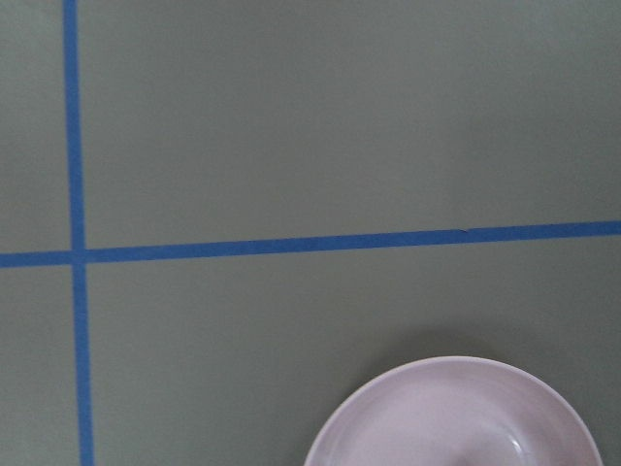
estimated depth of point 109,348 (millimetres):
332
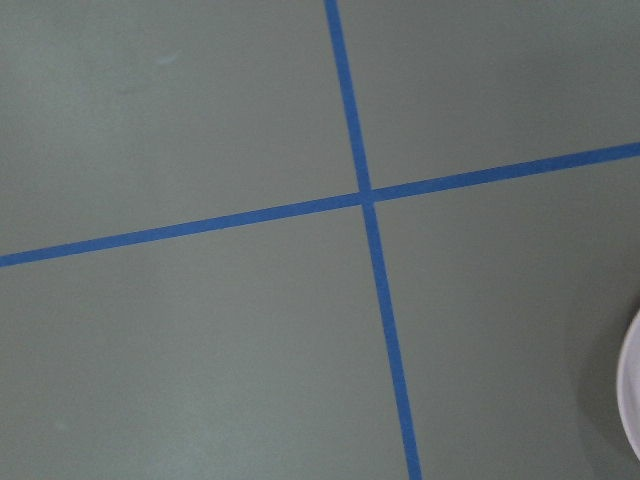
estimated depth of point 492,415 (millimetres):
364
